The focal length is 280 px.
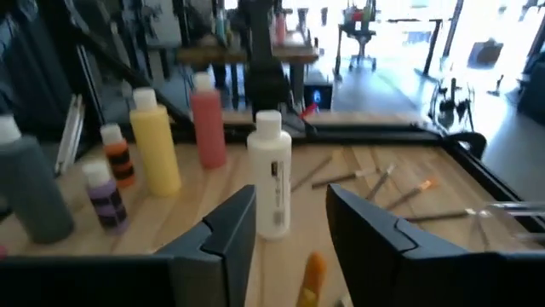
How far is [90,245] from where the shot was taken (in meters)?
0.350

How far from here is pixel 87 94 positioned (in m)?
0.536

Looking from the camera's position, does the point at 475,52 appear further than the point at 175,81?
Yes

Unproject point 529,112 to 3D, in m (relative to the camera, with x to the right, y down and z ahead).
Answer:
(2.546, -0.370, 2.679)

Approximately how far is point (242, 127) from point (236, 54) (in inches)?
38.15

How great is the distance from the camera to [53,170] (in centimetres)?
49.6

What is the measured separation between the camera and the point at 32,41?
2.291ft

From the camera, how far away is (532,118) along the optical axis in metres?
2.639

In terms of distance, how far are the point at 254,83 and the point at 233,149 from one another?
14.1 centimetres

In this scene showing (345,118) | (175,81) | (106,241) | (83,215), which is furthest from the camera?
(175,81)

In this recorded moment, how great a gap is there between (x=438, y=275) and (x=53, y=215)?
42.0cm

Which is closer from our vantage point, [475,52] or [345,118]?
[345,118]

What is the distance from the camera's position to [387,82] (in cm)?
372.2

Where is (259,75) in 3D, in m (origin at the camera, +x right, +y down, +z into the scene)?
(-0.020, -0.141, 0.516)

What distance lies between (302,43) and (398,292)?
175.0 centimetres

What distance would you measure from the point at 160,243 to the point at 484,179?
0.503 meters

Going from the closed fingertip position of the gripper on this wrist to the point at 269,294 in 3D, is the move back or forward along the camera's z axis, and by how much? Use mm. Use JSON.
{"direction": "forward", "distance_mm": 181}

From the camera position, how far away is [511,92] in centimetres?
322.3

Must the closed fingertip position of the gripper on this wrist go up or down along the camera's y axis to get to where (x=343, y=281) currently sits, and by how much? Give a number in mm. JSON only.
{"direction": "down", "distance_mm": 125}

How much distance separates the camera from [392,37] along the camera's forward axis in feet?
13.346

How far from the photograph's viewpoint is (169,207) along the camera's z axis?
412 millimetres

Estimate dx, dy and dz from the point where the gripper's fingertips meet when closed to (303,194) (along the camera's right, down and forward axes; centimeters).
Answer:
(4.2, 5.0, 32.5)

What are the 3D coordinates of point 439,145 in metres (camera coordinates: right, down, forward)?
(0.344, -0.011, 0.556)

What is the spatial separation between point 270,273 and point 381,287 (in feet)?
0.886

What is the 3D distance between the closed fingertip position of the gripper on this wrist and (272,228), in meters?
0.250

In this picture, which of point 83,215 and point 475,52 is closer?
point 83,215

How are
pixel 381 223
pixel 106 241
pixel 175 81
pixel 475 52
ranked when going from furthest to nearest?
pixel 475 52 → pixel 175 81 → pixel 106 241 → pixel 381 223
